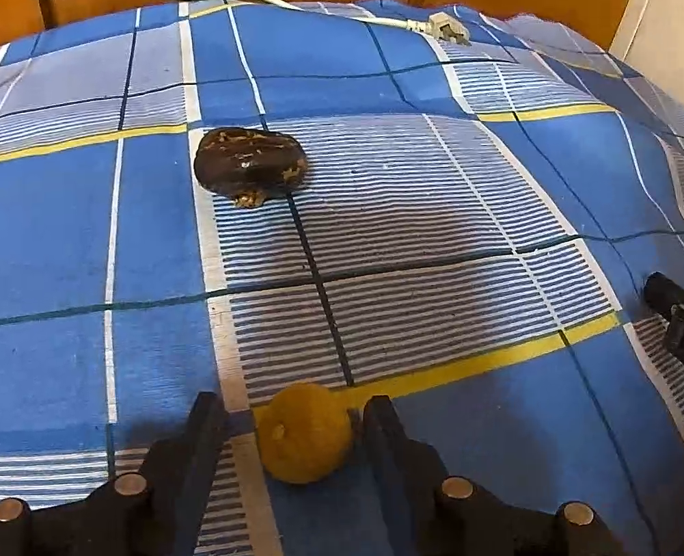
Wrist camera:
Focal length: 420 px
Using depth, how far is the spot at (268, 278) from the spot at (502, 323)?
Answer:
0.091 m
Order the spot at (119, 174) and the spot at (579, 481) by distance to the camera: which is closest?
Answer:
the spot at (579, 481)
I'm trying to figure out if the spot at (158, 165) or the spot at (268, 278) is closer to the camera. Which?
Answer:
the spot at (268, 278)
